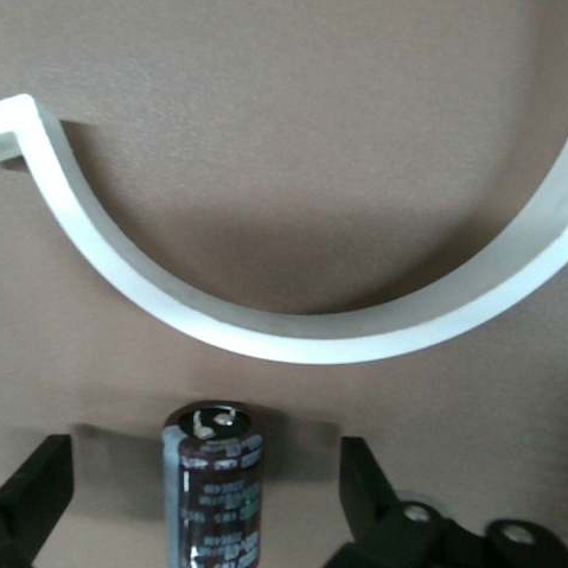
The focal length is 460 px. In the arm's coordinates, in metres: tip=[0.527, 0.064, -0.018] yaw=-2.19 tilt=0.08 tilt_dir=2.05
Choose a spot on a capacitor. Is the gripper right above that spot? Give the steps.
Capacitor: pixel (211, 438)
Going straight down, the gripper lands at: (206, 462)
Gap right in the picture ≈ 0.006 m
Gap up in the picture ≈ 0.025 m
Picture right, in the arm's axes = (cos(yaw), sin(yaw)) = (cos(-2.19), sin(-2.19)) = (-0.580, -0.814)
Picture up, in the arm's axes = (-sin(yaw), cos(yaw)) = (0.814, -0.580)
Move = gap right × picture right + gap up × picture up = 0.006 × (-0.580, -0.814) + 0.025 × (0.814, -0.580) = (0.017, -0.019) m
New position = tip + move = (0.527, 0.064) + (0.017, -0.019) = (0.544, 0.045) m
Length of the move = √(0.017² + (-0.019)²) = 0.025 m
Lined up (within 0.02 m)? 0.025 ≥ 0.02, so no
